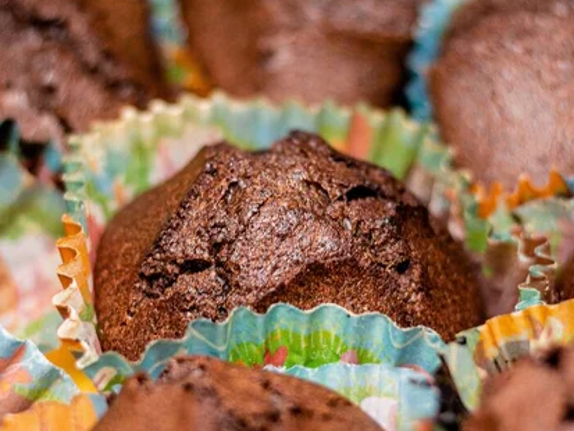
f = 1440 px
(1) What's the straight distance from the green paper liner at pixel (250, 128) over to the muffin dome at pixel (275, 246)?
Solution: 4.9 centimetres
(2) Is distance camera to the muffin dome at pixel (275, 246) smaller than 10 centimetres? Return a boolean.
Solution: False
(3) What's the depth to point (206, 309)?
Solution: 20.9 centimetres
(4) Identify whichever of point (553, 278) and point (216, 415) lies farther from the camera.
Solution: Point (553, 278)
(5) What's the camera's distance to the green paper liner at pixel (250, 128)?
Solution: 25.3 centimetres
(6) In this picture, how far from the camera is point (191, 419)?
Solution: 17.4 centimetres
